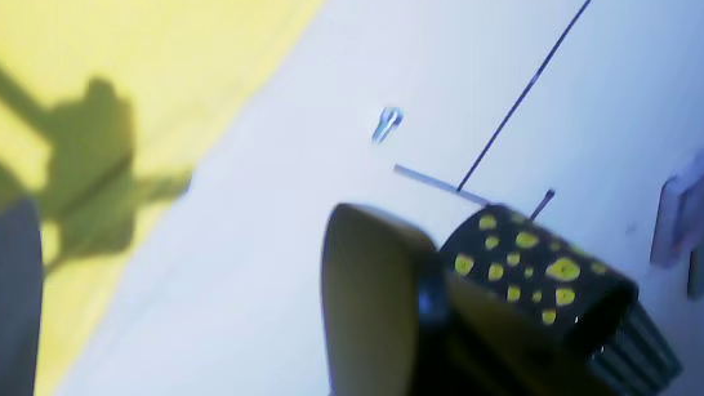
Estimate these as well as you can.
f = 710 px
1. Given 100 cm, is the spot at pixel (690,54) nearer the camera than that?
Yes
2. I'd like the distance from the camera to the spot at pixel (653,165). (Unit: cm) Answer in a sentence.
In this image, the depth of the spot at pixel (653,165) is roughly 68.8 cm.
3. So how far away from us is the spot at pixel (384,356) in this picture? (Unit: cm) Answer in a sentence.
The distance from the camera to the spot at pixel (384,356) comes out to 9.5 cm.
4. Need the camera-distance difference: the spot at pixel (571,321) minus the spot at pixel (116,334). (Unit: cm) Answer in a sentence.
The camera's distance to the spot at pixel (571,321) is greater than its distance to the spot at pixel (116,334) by 12.1 cm.
5. How do the spot at pixel (588,38) and the spot at pixel (682,94) compare, which is closer to the camera? Answer in a sentence.
Comparing the spot at pixel (588,38) and the spot at pixel (682,94), the smaller distance from the camera belongs to the spot at pixel (588,38).
